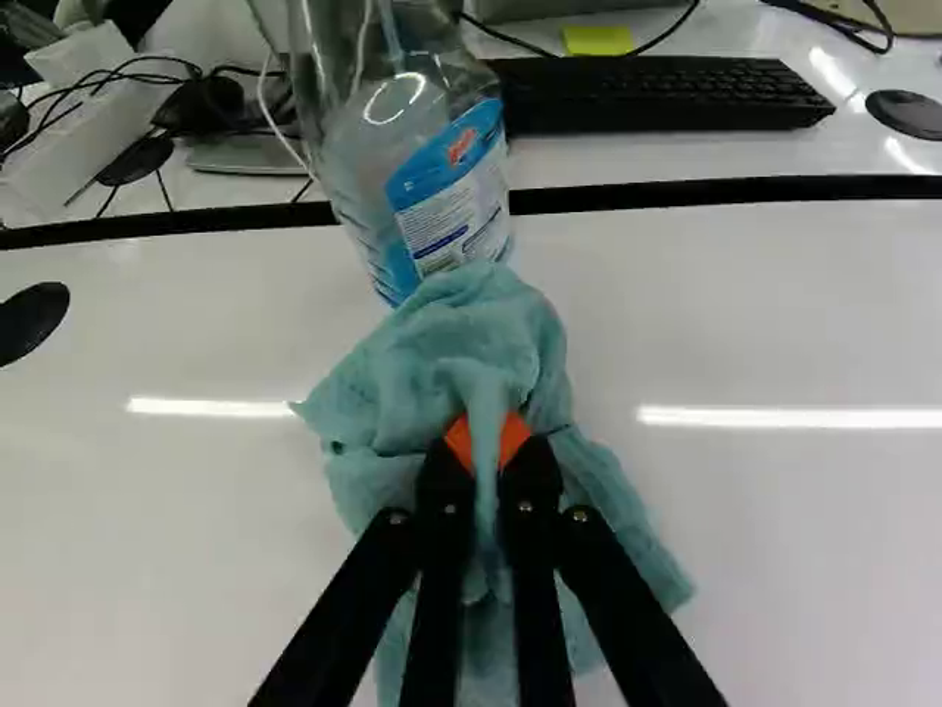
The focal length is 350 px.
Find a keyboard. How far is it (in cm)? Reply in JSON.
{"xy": [580, 95], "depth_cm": 32.4}
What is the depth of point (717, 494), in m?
0.19
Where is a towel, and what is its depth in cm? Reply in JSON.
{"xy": [473, 345], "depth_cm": 15.3}
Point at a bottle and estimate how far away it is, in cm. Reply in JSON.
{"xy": [401, 111], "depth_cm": 16.0}
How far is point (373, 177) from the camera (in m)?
0.17
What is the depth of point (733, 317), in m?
0.24
